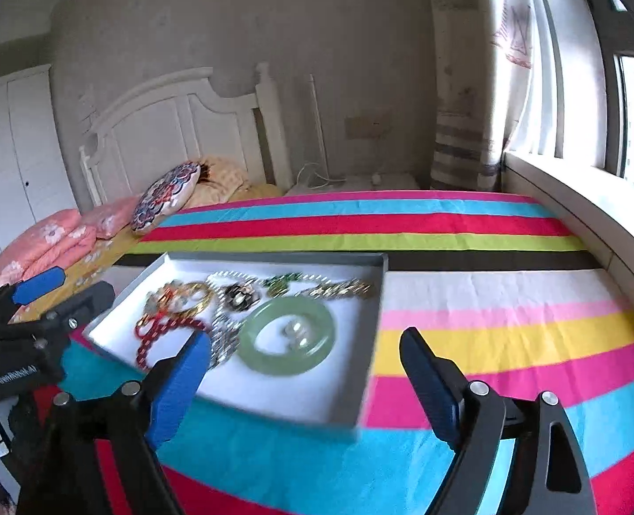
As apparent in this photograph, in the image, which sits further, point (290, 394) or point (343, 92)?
point (343, 92)

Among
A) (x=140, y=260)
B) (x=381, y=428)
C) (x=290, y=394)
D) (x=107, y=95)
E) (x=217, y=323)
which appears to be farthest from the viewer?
(x=107, y=95)

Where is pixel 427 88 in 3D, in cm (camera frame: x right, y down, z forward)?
(44.3, -67.1, 86.4)

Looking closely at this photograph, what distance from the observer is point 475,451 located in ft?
0.145

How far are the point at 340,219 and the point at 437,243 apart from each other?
159 millimetres

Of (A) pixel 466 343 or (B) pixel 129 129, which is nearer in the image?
(A) pixel 466 343

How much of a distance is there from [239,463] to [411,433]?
112mm

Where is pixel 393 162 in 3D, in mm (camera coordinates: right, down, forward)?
(322, -399, 1071)

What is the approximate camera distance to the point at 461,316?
21.7 cm

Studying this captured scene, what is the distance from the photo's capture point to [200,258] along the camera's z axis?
1.083 feet

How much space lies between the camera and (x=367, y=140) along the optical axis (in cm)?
104.5

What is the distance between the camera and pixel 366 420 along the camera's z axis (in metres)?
0.154

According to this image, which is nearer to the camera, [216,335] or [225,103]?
[216,335]

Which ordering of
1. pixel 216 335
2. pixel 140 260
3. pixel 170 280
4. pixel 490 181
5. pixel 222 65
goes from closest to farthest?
pixel 216 335, pixel 170 280, pixel 140 260, pixel 490 181, pixel 222 65

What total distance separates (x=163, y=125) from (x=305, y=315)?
1.400m

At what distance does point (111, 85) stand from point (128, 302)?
1.675 meters

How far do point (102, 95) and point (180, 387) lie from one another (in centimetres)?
195.7

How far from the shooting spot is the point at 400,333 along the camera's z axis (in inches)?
8.43

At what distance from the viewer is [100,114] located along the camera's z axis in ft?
3.773

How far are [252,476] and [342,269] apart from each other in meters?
0.206

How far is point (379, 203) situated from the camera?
459mm

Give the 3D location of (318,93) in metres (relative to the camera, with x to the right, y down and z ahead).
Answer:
(0.010, -0.671, 0.971)

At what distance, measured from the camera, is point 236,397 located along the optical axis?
0.178 metres
